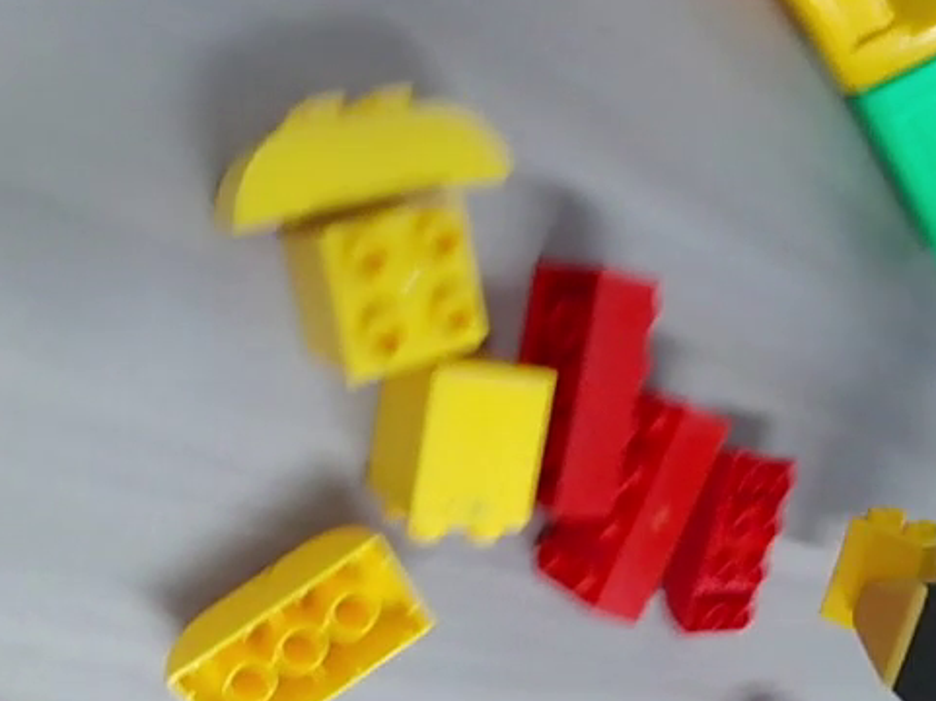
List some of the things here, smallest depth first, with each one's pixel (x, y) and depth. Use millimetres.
1. red toy block: [592, 326]; 203 mm
2. red toy block: [613, 563]; 221 mm
3. red toy block: [715, 575]; 259 mm

